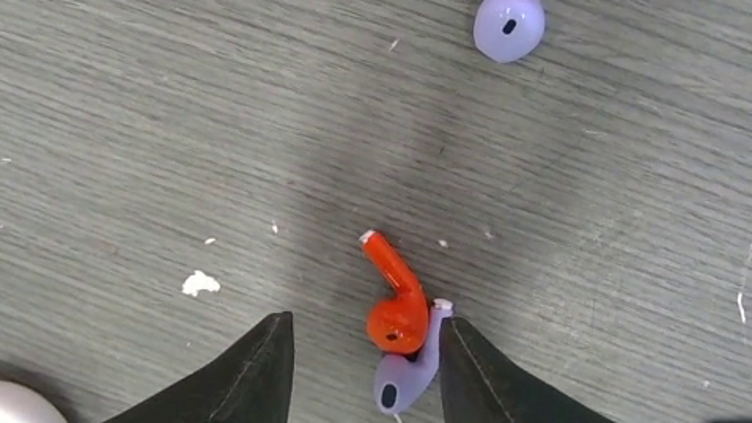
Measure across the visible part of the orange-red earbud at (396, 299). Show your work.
True span ~ 2.7 cm
Edge pixels: (392, 247), (400, 352)
Span in the image = sqrt((400 - 392)**2 + (352 - 247)**2) = 105 px
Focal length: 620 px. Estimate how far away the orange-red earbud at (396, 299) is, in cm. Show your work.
Distance = focal length * true span / span in the image = 620 * 2.7 / 105 = 15.9 cm
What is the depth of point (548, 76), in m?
0.149
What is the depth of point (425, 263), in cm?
16.2
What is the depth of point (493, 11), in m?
0.137
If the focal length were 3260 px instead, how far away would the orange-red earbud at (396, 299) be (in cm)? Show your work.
Distance = focal length * true span / span in the image = 3260 * 2.7 / 105 = 83.8 cm
